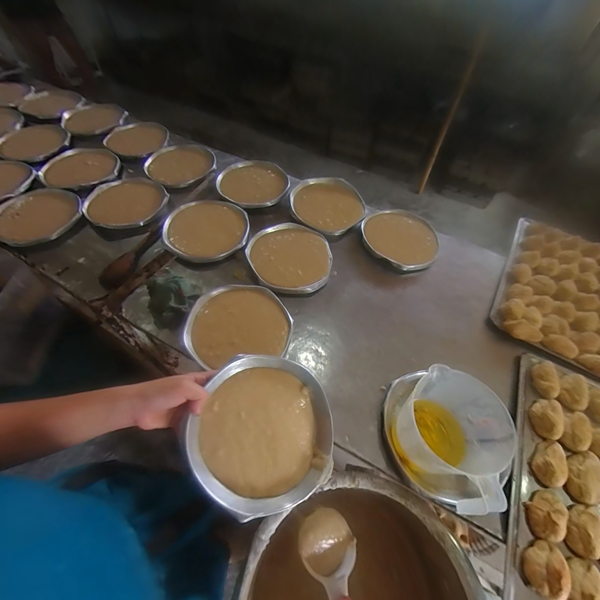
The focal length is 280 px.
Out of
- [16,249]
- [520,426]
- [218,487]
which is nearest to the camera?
[218,487]

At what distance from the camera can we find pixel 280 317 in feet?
1.842

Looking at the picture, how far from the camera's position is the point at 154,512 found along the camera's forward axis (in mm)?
448

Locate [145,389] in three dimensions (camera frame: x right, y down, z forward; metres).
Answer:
(-0.197, 0.114, 0.363)

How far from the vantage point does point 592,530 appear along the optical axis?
0.397 m

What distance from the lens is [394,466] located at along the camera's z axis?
44.6cm

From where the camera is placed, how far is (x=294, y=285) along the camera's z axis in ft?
2.010

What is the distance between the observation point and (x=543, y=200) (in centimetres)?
206.3

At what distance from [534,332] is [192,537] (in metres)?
0.766

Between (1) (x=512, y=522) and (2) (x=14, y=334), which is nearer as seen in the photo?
(1) (x=512, y=522)

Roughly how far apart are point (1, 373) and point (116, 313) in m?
0.416

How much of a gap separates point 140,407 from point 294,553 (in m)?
0.461

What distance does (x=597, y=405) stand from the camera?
509 mm

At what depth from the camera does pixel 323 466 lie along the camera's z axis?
392mm

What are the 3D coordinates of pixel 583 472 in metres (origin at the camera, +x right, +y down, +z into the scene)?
(0.441, 0.267, 0.442)

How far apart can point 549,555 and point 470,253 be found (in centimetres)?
58.7

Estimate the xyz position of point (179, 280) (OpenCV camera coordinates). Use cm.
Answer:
(-24.7, -3.9, 58.1)

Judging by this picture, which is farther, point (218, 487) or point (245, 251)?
point (245, 251)

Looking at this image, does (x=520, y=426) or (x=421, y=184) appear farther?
(x=421, y=184)

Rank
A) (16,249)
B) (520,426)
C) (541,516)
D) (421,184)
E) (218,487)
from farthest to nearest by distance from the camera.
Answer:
1. (421,184)
2. (16,249)
3. (520,426)
4. (541,516)
5. (218,487)

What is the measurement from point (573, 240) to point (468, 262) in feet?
1.092

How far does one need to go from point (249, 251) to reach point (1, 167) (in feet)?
2.634

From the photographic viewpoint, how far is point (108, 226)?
0.700 meters
